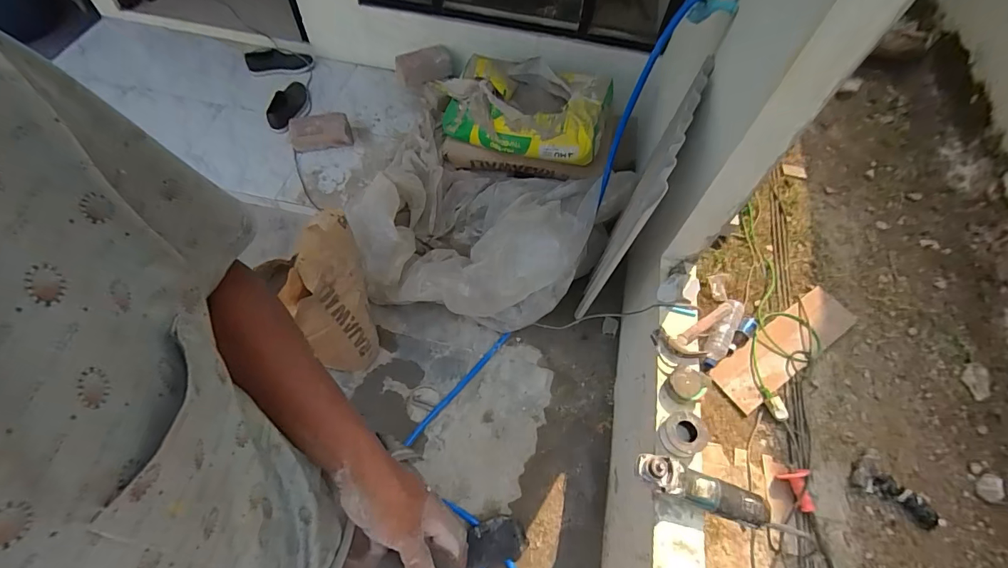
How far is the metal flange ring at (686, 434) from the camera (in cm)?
88.6
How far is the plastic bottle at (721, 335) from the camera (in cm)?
134.6
